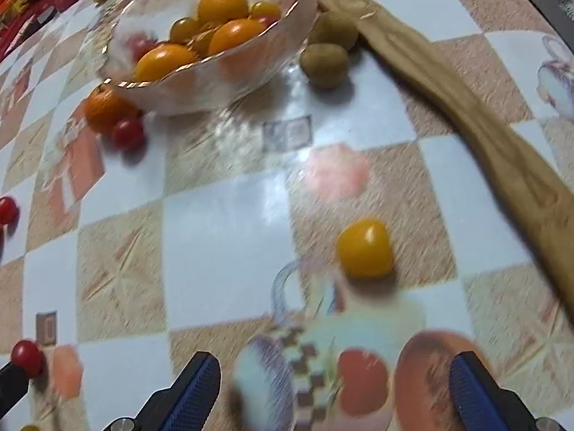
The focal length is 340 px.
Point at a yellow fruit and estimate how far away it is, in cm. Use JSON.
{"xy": [364, 251], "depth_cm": 12.0}
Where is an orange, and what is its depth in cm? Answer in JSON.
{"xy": [220, 3], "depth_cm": 14.8}
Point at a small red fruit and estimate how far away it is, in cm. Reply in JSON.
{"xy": [127, 136], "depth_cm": 15.2}
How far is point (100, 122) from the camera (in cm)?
15.0
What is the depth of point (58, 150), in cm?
17.6
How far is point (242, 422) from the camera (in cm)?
12.5
